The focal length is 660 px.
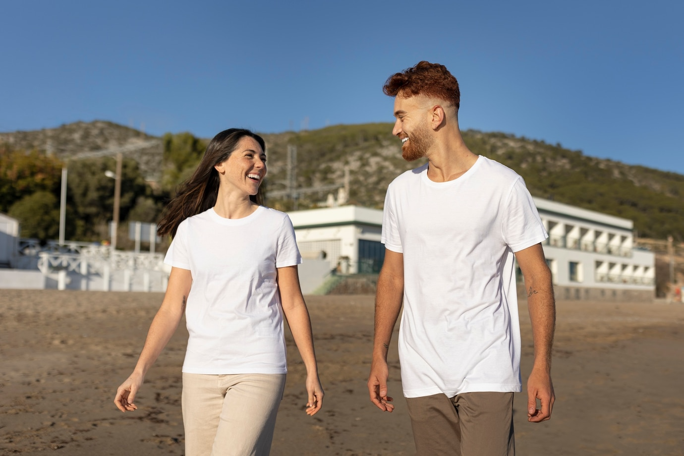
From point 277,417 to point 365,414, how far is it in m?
0.90

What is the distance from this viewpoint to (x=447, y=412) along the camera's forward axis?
238 centimetres

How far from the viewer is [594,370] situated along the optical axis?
9.59m

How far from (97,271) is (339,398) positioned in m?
20.8

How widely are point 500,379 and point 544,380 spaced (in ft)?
0.54

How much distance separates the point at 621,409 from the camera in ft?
23.1

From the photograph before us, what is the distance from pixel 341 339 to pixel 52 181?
3686 cm

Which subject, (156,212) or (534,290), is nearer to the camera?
(534,290)

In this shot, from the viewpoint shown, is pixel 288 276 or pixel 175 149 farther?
pixel 175 149

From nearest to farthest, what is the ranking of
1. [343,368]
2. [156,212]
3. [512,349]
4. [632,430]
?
1. [512,349]
2. [632,430]
3. [343,368]
4. [156,212]

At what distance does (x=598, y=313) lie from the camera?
22578 millimetres

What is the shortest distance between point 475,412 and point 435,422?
0.19 m

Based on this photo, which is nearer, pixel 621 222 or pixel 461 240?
pixel 461 240

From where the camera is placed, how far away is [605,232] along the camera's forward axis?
55.0 m

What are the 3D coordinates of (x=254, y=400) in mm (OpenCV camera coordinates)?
(-352, 690, 2650)

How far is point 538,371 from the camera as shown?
234 cm

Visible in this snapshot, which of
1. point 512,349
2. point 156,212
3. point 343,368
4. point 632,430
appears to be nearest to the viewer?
point 512,349

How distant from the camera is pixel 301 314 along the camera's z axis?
297 cm

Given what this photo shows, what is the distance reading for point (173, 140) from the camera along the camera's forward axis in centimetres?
5869

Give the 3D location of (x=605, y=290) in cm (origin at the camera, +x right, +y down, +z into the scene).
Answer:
(1953, 464, 4906)

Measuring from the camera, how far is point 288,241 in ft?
9.80

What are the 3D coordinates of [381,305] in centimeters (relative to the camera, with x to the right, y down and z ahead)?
(16, 32, 277)

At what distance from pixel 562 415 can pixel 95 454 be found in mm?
4518
